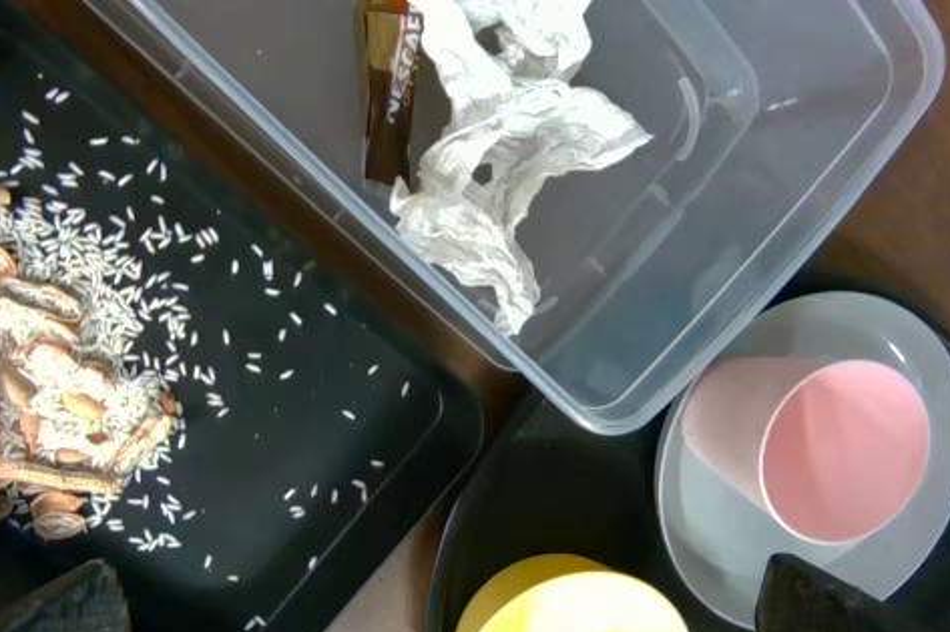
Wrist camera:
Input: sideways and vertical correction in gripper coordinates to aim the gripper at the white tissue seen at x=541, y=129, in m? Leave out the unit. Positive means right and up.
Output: +0.041, +0.038
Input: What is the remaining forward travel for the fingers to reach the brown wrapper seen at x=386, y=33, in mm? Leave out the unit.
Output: 211
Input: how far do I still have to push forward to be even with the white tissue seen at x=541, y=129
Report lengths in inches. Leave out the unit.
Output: 9.3
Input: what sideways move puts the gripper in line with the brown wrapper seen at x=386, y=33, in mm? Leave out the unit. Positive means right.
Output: -24
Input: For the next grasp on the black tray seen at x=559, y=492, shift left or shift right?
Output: right
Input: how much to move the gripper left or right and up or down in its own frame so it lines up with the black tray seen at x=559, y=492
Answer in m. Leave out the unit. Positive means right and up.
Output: +0.056, -0.134
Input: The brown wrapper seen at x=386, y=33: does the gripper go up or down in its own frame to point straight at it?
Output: up
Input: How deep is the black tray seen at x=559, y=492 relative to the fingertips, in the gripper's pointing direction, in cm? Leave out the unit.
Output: 20.1
